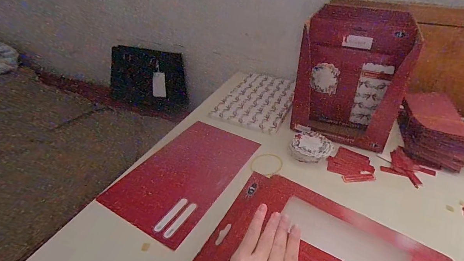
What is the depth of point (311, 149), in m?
0.52
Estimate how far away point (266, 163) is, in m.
0.51
